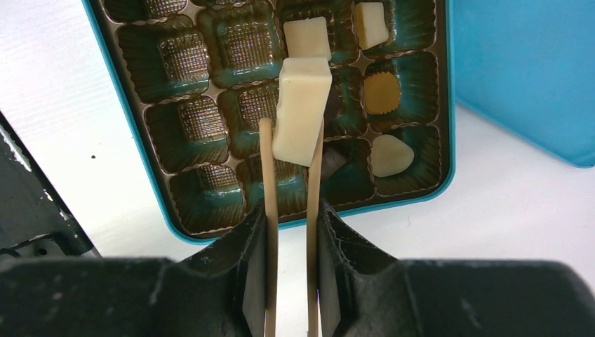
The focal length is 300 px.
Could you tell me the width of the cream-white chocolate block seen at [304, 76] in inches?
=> Close to 0.6in.
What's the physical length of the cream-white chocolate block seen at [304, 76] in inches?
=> 1.5in, roughly.
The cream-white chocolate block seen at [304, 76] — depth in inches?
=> It's about 3.8in away.
